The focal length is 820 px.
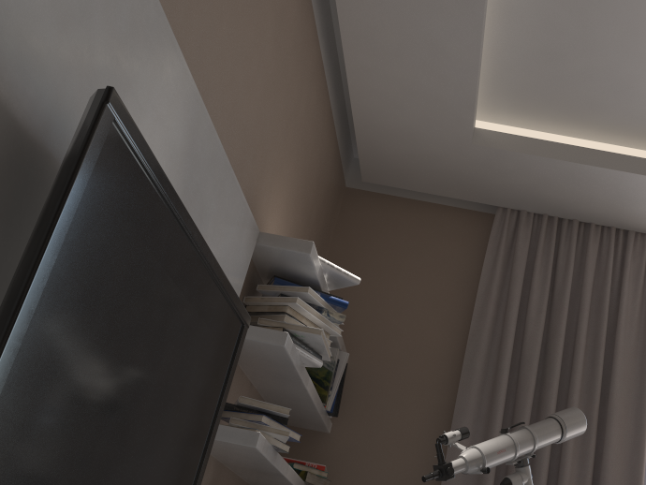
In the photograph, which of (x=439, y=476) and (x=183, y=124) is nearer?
(x=183, y=124)

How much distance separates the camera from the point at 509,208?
13.6ft

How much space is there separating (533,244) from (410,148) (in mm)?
818

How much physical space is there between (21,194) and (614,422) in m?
2.87

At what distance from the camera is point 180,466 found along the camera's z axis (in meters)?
2.04

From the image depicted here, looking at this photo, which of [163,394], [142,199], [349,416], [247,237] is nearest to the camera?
[142,199]

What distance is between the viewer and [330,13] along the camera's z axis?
11.2 ft

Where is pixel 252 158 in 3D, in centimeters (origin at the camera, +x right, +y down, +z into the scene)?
(-22, -27, 278)

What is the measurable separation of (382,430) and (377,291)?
2.29ft

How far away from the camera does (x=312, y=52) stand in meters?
3.27

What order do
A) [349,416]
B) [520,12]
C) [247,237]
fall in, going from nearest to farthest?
[247,237]
[520,12]
[349,416]

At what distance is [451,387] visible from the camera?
12.7 ft

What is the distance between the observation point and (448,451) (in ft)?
12.0

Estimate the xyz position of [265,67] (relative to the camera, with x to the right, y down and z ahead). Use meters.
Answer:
(-0.18, -0.56, 2.74)

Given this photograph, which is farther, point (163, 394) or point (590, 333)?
point (590, 333)

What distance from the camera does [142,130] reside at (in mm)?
1869

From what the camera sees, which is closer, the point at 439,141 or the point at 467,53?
the point at 467,53

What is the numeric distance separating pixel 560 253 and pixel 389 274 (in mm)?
867

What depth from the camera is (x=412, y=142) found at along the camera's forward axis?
12.6ft

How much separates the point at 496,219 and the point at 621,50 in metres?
1.23

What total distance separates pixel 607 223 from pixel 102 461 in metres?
3.06

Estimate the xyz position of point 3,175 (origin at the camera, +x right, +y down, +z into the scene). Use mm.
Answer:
(-498, -104, 1421)

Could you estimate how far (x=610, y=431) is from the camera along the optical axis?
3.52 m
